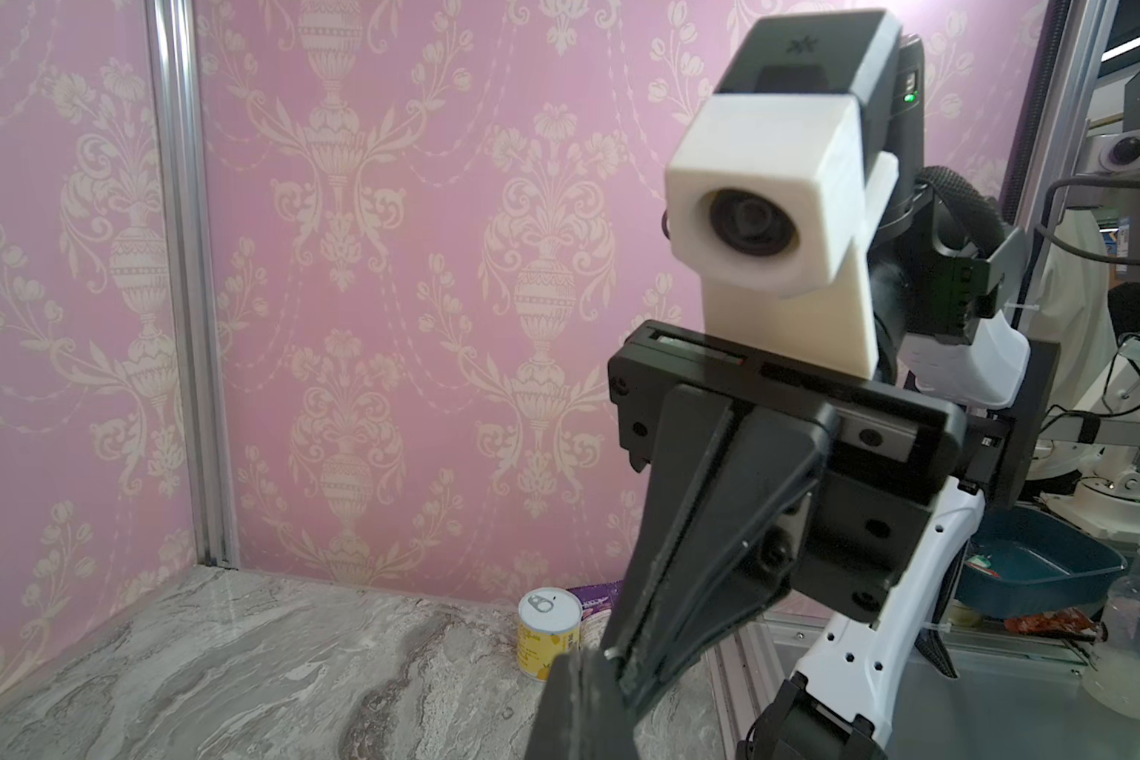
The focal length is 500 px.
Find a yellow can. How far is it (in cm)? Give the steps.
Pixel: (551, 609)
Opposite edges: (518, 633), (579, 635)
Apparent size = √((579 − 518)² + (635 − 633)²) = 61 px
Real size ≈ 6.9 cm
Distance from the camera = focal length × real size ÷ apparent size = 500 × 6.9 ÷ 61 = 56.6 cm
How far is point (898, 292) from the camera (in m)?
0.218
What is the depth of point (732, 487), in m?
0.129
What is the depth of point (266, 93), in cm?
62.5
